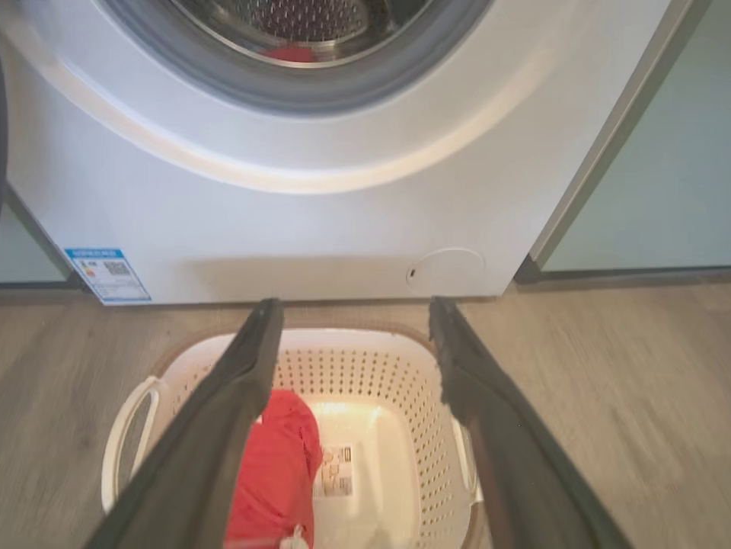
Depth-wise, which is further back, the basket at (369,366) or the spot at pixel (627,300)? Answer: the spot at pixel (627,300)
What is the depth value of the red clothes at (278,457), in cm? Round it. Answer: 32 cm
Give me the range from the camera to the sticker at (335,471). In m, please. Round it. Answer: 0.44 m
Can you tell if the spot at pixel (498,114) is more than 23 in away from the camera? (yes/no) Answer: no
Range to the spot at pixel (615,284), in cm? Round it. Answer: 67 cm
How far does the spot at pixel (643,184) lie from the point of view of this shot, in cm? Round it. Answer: 43 cm
